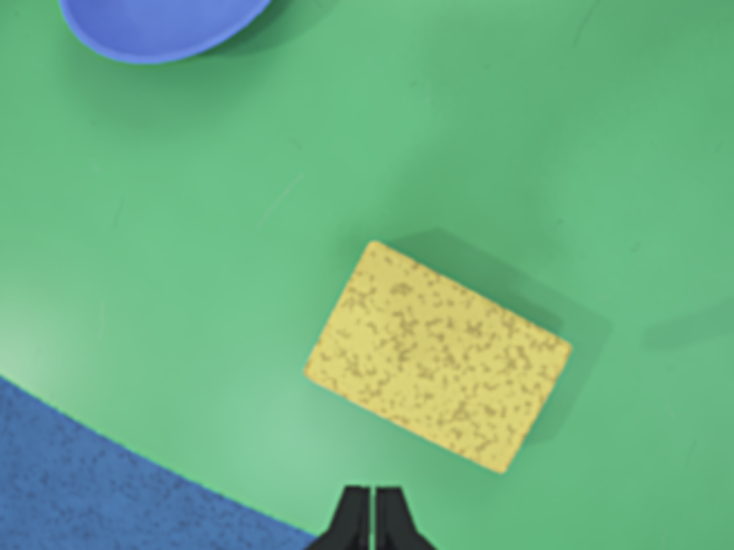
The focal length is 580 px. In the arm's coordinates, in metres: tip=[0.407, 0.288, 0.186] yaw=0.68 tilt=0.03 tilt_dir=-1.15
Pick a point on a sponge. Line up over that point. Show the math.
Sponge: pixel (436, 358)
Going straight down, the gripper lands at: (376, 401)
Gap right in the picture ≈ 0.021 m
Gap up in the picture ≈ 0.023 m
Picture right, in the arm's axes = (cos(yaw), sin(yaw)) = (cos(0.68), sin(0.68)) = (0.778, 0.629)
Picture up, in the arm's axes = (-sin(yaw), cos(yaw)) = (-0.629, 0.778)
Move = gap right × picture right + gap up × picture up = 0.021 × (0.778, 0.629) + 0.023 × (-0.629, 0.778) = (0.002, 0.031) m
New position = tip + move = (0.407, 0.288) + (0.002, 0.031) = (0.409, 0.319) m
Distance to move = √(0.002² + 0.031²) = 0.031 m
Already lined up (within 0.02 m)? 0.031 ≥ 0.02, so no
